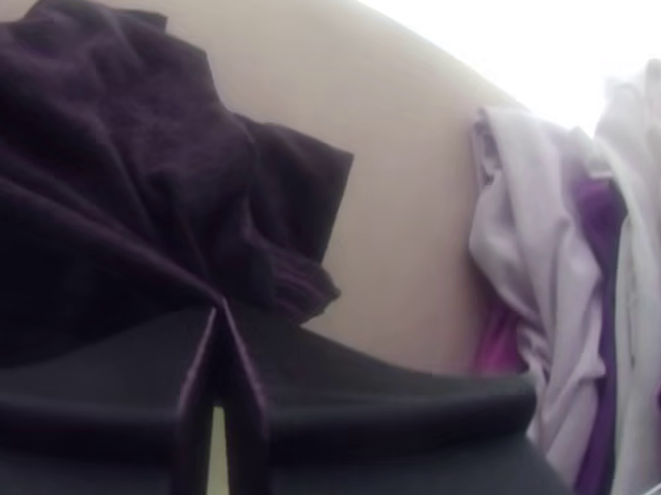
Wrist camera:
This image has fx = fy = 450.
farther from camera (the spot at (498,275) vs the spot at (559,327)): the spot at (498,275)
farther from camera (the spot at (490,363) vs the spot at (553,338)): the spot at (490,363)
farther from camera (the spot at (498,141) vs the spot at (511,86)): the spot at (511,86)
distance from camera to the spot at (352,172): 22.0 cm
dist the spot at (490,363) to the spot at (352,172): 12.0 cm
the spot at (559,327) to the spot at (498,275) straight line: 4.7 cm
